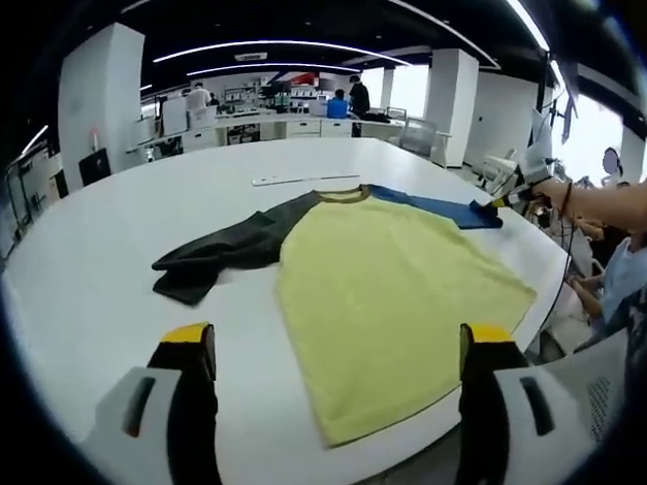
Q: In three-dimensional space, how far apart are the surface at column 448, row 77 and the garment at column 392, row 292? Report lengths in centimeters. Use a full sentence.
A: The Euclidean distance from the surface at column 448, row 77 to the garment at column 392, row 292 measures 474.3 cm.
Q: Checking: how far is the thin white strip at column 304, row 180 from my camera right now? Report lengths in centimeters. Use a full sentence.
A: The thin white strip at column 304, row 180 lies at roughly 55.4 cm from the camera.
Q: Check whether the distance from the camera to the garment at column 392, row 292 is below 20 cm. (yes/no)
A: no
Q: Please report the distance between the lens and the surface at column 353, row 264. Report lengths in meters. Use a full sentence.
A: In this image, the depth of the surface at column 353, row 264 is roughly 0.298 m.
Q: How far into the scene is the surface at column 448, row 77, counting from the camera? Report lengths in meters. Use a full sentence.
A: The distance from the camera to the surface at column 448, row 77 is 2.803 m.
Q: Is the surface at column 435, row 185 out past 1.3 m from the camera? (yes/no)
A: no
